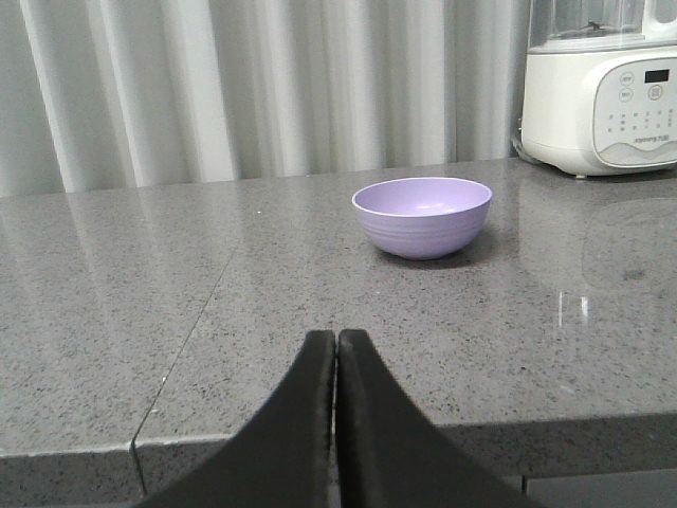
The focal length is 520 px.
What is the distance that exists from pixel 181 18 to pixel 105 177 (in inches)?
12.42

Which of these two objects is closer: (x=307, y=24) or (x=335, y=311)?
(x=335, y=311)

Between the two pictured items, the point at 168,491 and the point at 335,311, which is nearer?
the point at 168,491

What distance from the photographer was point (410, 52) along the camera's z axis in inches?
34.07

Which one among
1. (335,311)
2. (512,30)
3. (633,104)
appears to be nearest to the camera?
(335,311)

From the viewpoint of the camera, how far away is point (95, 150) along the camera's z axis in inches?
36.83

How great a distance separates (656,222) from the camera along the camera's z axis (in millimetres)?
557

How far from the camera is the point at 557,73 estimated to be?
69.9cm

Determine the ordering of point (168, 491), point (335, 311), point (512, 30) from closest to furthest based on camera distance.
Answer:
point (168, 491) → point (335, 311) → point (512, 30)

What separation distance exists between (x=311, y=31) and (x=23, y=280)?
1.836ft

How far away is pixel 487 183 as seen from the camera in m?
0.75

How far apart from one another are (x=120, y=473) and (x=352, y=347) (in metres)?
0.26

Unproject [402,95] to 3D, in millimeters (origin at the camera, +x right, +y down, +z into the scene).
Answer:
(108, -241, 897)

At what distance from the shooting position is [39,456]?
0.30 metres

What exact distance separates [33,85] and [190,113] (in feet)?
0.88

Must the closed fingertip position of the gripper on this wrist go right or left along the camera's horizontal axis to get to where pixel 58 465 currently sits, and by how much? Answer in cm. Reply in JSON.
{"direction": "left", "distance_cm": 16.0}

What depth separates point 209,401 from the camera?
1.090ft

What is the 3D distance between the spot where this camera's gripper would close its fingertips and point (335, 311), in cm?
31.0

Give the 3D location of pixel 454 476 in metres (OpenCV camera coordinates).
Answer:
(0.014, 0.030, 0.066)

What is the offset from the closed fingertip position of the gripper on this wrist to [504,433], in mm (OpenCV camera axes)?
(92, 80, 177)

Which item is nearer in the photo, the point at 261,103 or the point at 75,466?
the point at 75,466

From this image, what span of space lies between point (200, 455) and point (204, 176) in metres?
0.69

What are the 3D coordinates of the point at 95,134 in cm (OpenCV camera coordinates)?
(-42.4, -18.0, 92.7)

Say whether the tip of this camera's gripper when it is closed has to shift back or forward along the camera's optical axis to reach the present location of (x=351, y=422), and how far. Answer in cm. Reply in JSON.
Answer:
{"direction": "back", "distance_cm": 3.4}

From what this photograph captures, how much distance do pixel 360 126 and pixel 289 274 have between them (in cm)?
45.3

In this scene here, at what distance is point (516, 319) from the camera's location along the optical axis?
1.294 ft

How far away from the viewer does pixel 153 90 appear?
888 millimetres
